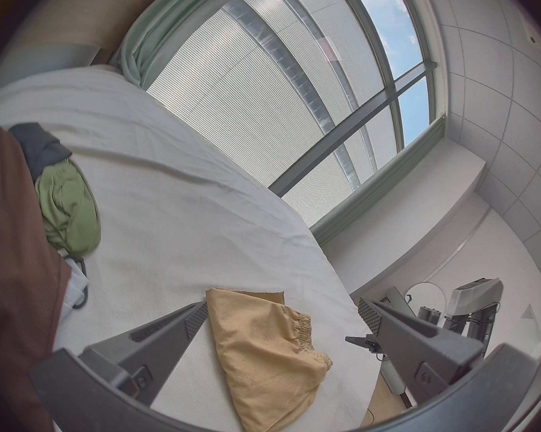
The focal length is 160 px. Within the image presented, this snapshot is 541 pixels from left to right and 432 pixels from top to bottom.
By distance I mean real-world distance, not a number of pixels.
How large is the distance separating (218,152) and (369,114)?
1.367 meters

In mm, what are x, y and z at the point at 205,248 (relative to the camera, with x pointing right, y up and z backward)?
(-144, -70, -337)

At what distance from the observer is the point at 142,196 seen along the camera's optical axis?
27.9 centimetres

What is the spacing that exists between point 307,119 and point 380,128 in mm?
909

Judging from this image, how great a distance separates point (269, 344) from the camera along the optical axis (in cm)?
23.2

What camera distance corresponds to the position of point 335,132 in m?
1.324

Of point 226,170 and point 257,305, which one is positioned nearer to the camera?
point 257,305

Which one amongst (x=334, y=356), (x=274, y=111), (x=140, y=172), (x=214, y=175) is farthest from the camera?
(x=274, y=111)

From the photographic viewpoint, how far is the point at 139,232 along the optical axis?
0.760ft

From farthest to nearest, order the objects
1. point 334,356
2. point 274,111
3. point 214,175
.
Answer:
point 274,111
point 214,175
point 334,356

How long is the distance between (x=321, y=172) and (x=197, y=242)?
1451 mm

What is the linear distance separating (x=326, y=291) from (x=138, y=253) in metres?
0.762

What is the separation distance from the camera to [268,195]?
117.3 cm

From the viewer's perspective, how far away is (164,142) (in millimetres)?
482

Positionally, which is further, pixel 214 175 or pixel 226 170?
pixel 226 170

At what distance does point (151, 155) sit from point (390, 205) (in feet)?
7.741

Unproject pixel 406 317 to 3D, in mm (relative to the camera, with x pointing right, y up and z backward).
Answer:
(62, -47, -50)

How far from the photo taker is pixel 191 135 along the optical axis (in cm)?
77.5

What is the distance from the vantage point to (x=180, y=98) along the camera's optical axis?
2.670 ft

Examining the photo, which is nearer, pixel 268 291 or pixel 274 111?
pixel 268 291

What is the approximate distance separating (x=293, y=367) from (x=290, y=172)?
1453 millimetres

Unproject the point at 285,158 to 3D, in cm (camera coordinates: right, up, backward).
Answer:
(13.8, 53.1, -141.6)

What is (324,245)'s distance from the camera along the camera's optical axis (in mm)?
2117
